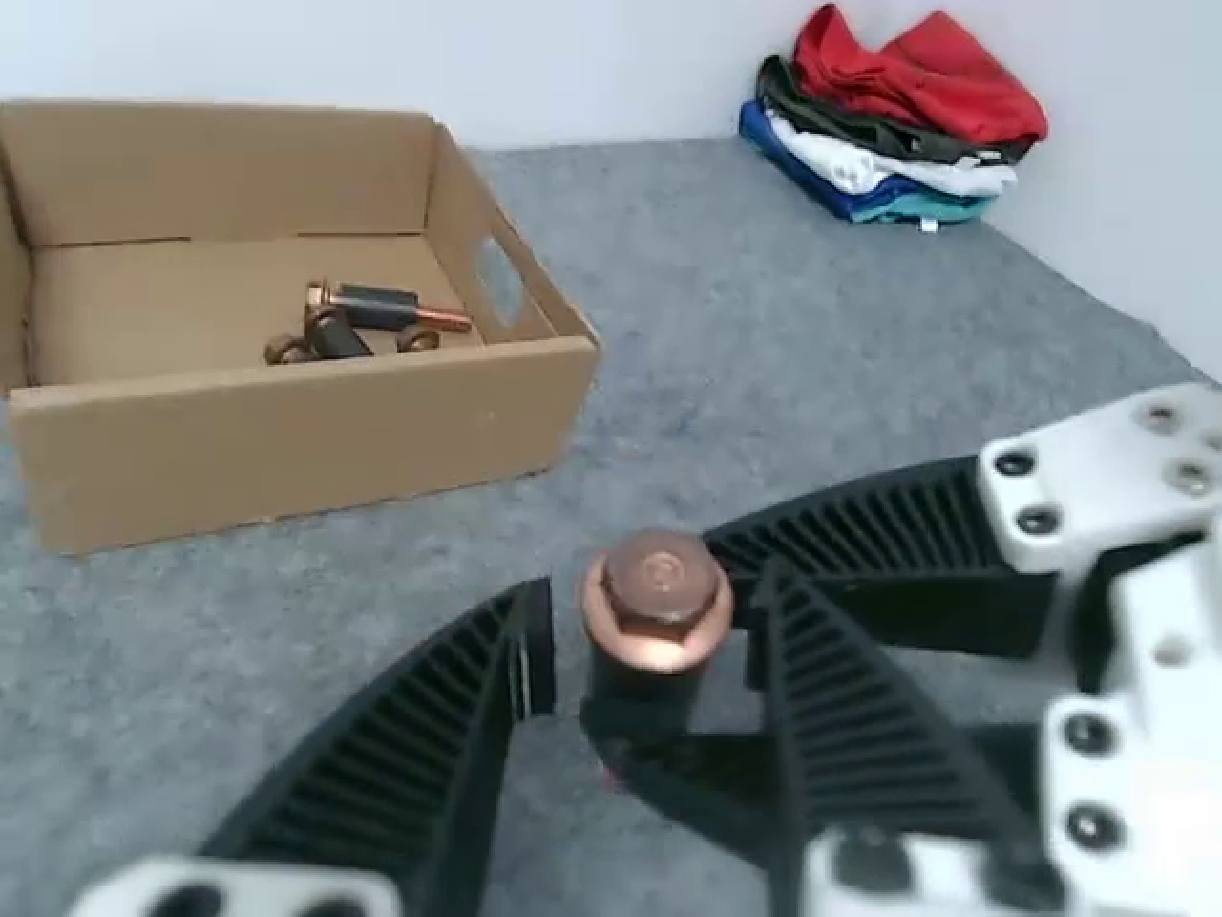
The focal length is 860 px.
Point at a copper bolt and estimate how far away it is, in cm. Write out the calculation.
Location: (659, 600)
Edges: (585, 601), (732, 601)
Size in the image = 732 - 585 = 147 px
True size ≈ 2.2 cm
Depth = focal length × true size / size in the image = 860 × 2.2 / 147 = 12.9 cm
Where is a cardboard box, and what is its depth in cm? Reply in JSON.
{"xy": [167, 230], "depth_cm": 40.7}
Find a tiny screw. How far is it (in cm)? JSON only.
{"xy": [1093, 826], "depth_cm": 9.2}
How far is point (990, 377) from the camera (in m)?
0.520
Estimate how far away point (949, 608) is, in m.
0.129
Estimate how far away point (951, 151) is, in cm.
62.4
